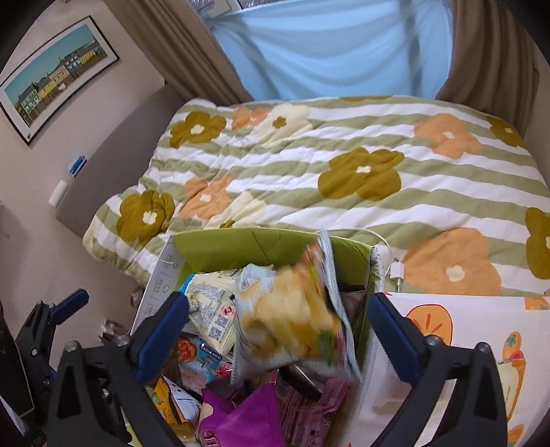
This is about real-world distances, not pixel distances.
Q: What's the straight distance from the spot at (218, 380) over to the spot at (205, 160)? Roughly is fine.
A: 86 centimetres
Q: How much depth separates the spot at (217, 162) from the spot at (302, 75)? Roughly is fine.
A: 16 centimetres
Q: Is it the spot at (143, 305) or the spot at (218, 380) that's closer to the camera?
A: The spot at (218, 380)
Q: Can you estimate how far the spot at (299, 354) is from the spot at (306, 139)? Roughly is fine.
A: 78 centimetres
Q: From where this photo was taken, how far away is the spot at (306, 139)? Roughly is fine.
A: 77 centimetres
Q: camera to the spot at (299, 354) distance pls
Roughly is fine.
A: 12 centimetres
